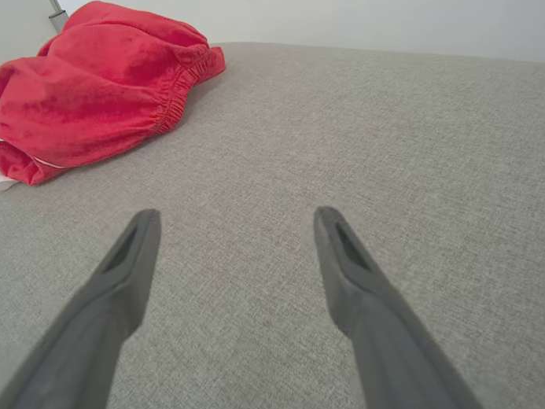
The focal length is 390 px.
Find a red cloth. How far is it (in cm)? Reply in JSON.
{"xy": [77, 100], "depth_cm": 30.2}
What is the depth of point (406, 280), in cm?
16.3
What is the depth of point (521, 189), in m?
0.180
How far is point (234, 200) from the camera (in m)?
0.237
